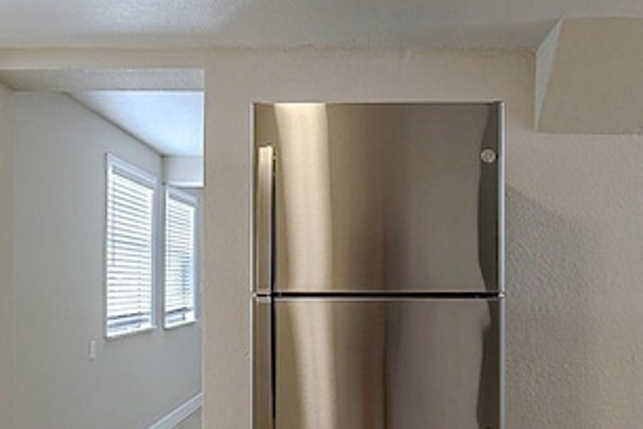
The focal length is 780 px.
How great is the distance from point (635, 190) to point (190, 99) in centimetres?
259

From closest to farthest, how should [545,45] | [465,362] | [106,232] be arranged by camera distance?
[465,362] → [545,45] → [106,232]

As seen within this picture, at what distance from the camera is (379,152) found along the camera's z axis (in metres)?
2.45

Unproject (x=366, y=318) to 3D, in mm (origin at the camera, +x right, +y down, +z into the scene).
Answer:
(143, 324, 2420)

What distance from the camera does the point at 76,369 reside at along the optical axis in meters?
4.64

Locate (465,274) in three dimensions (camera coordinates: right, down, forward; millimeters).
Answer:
(452, 188, 2420)

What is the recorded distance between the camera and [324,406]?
241 centimetres

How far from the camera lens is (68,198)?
182 inches

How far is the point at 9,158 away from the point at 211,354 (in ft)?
4.68

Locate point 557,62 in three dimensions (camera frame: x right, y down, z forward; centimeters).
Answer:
(98, -63, 322)

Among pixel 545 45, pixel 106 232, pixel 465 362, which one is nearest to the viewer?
pixel 465 362

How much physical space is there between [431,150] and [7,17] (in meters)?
1.83

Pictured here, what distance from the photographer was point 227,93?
359 centimetres

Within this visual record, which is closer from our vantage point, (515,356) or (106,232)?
(515,356)

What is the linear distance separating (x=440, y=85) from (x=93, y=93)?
2097 mm

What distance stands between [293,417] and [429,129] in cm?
99

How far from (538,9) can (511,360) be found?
4.93 feet

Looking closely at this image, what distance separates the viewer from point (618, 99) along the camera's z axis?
3.35 metres

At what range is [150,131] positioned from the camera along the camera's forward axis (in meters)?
5.79

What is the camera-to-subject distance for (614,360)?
135 inches

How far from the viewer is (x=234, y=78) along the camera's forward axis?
3.59 meters

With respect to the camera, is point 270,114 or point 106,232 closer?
point 270,114

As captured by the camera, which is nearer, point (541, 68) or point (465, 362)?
point (465, 362)
